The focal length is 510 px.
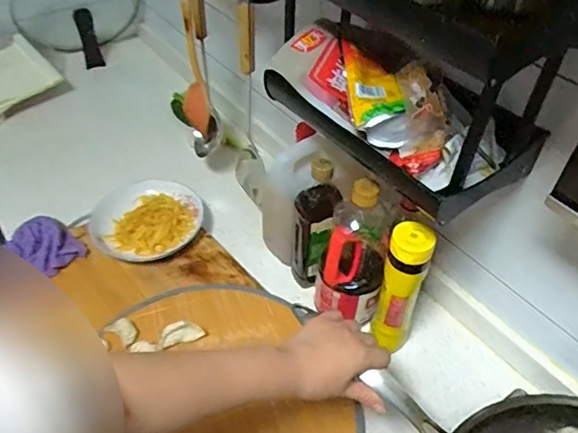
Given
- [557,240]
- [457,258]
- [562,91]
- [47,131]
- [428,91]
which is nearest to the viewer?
[428,91]

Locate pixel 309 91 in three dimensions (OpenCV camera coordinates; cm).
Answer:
(2.3, -14.1, 57.1)

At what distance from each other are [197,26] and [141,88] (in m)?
0.500

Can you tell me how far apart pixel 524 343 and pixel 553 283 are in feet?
0.297

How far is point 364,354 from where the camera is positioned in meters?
0.522

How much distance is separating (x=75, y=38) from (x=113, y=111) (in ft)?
0.979

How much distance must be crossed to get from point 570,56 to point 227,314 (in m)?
0.563

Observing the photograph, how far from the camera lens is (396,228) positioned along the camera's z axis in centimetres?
64.5

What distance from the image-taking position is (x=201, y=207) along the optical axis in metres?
0.912

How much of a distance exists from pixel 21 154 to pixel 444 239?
108.5 cm

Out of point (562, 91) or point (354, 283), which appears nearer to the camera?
point (562, 91)

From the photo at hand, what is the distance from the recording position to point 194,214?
35.14 inches

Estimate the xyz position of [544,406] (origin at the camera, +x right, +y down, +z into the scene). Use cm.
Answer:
(26.9, 20.0, 53.7)

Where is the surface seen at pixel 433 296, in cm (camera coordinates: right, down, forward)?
(22.5, 12.5, 79.6)

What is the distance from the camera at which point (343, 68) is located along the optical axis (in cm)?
61.9

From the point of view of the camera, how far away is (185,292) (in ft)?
2.623

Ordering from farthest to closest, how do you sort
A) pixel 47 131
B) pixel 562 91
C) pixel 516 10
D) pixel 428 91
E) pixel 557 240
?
pixel 47 131
pixel 557 240
pixel 562 91
pixel 428 91
pixel 516 10

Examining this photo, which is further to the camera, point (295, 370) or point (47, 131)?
point (47, 131)

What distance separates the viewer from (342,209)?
70.1 cm

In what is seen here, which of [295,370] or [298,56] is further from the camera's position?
[298,56]

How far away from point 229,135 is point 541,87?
26.92 inches

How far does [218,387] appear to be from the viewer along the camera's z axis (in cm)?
44.9

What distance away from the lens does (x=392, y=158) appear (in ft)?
1.945
